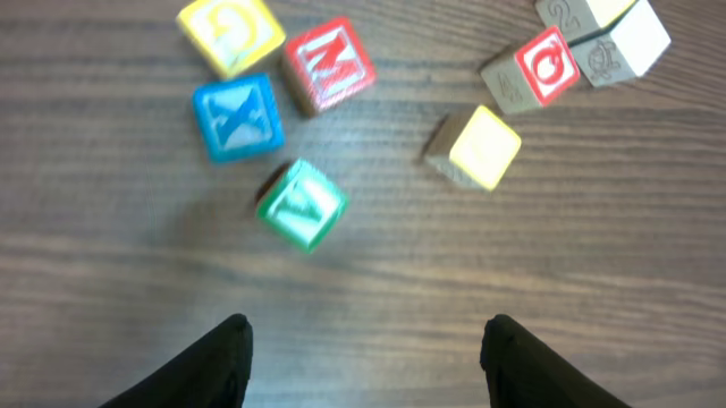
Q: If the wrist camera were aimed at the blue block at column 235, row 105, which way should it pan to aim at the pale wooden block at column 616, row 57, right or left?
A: right
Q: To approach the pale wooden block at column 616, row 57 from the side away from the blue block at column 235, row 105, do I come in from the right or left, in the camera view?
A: right
